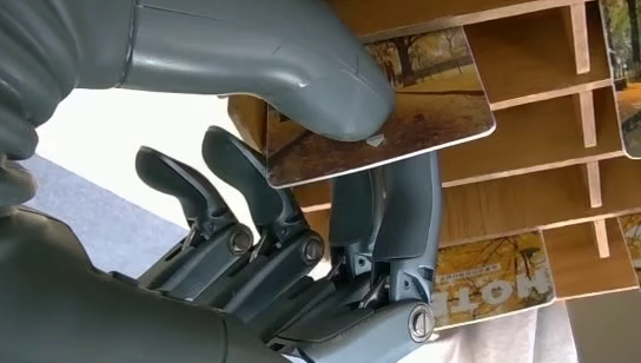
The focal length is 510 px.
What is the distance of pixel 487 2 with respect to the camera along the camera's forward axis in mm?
115

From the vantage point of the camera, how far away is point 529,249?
0.498 ft

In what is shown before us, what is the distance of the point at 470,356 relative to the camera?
54.3cm

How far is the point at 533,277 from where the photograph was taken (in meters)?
0.144

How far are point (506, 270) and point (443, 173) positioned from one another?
36mm

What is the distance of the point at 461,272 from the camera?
158 mm

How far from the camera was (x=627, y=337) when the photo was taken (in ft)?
0.819

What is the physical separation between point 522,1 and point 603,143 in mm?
50

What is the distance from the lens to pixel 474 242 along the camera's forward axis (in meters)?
0.164

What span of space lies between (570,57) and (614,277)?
0.081 metres

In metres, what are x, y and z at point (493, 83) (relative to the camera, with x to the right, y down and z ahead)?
(0.046, -0.026, 0.131)

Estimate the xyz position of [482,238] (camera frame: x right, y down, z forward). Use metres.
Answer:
(0.053, 0.019, 0.161)

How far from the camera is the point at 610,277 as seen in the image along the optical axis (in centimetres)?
16.0

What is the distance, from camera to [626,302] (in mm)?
262

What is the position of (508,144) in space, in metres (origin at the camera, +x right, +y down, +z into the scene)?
(0.056, -0.011, 0.146)
